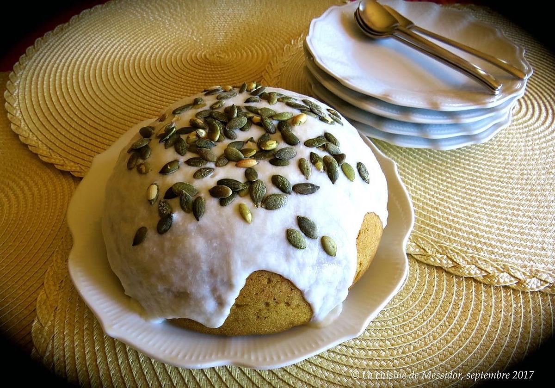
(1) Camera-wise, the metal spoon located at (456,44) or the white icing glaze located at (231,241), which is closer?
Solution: the white icing glaze
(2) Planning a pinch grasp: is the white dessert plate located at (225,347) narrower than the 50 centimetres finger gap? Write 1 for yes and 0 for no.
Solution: 1
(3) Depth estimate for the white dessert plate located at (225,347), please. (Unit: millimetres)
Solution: 351 millimetres
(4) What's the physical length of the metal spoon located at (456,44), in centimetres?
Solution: 16.0 centimetres
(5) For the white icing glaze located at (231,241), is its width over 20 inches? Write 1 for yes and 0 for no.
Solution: 0
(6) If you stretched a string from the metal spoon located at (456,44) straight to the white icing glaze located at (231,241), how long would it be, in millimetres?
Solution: 343 millimetres
